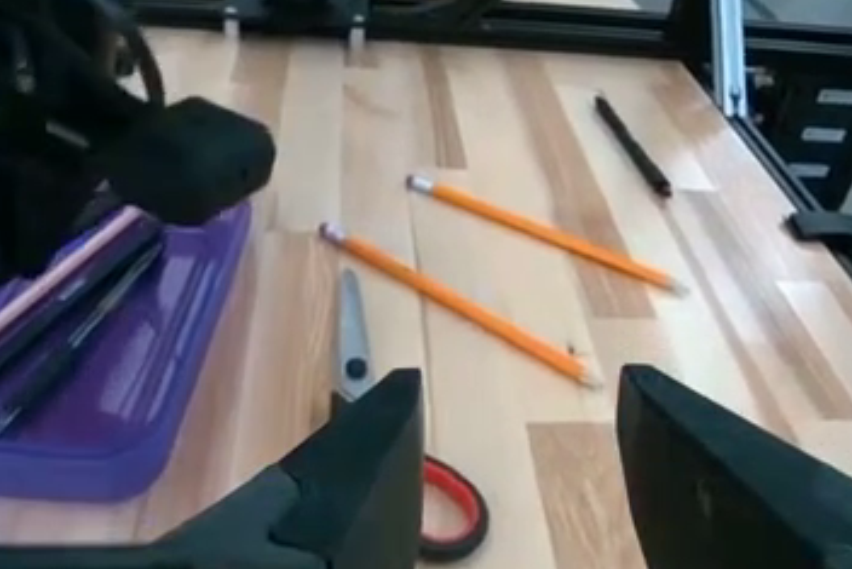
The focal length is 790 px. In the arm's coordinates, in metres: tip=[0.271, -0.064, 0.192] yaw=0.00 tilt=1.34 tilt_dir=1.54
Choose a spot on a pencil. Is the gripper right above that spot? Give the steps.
Pencil: pixel (352, 245)
Where the gripper would land: below the image
Offset right in the image ≈ -0.051 m
Offset up in the image ≈ 0.305 m
Image right, in the arm's axes = (cos(yaw), sin(yaw)) = (cos(0.00), sin(0.00)) = (1.000, 0.000)
Image up, in the arm's axes = (-sin(yaw), cos(yaw)) = (0.000, 1.000)
Move = offset right × image right + offset up × image up = -0.051 × (1.000, 0.000) + 0.305 × (0.000, 1.000) = (-0.051, 0.305) m
Goal = tip + move = (0.271, -0.064) + (-0.051, 0.305) = (0.220, 0.241) m
Distance to move = √((-0.051)² + 0.305²) = 0.309 m
Lined up (within 0.02 m)? 0.309 ≥ 0.02, so no
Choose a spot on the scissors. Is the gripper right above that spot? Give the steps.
Scissors: pixel (444, 548)
Where the gripper would land: below the image
Offset right in the image ≈ 0.008 m
Offset up in the image ≈ 0.111 m
Image right, in the arm's axes = (cos(yaw), sin(yaw)) = (cos(0.00), sin(0.00)) = (1.000, 0.000)
Image up, in the arm's axes = (-sin(yaw), cos(yaw)) = (0.000, 1.000)
Move = offset right × image right + offset up × image up = 0.008 × (1.000, 0.000) + 0.111 × (0.000, 1.000) = (0.008, 0.111) m
Goal = tip + move = (0.271, -0.064) + (0.008, 0.111) = (0.279, 0.047) m
Distance to move = √(0.008² + 0.111²) = 0.111 m
Lined up (within 0.02 m)? 0.111 ≥ 0.02, so no
